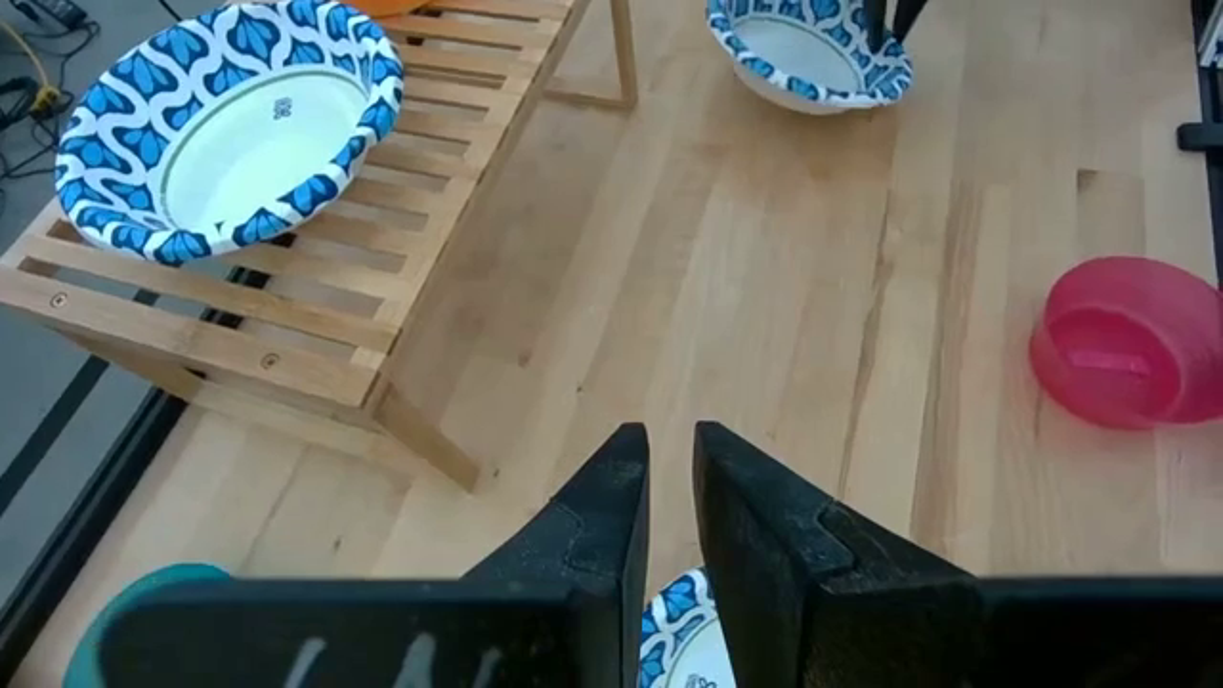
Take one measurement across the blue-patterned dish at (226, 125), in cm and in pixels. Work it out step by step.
True size ≈ 18.3 cm
Opposite edges: (66, 209), (392, 46)
Size in pixels = √((392 − 66)² + (209 − 46)²) = 364 px
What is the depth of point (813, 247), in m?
0.488
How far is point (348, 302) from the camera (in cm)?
32.0
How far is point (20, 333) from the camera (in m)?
1.592
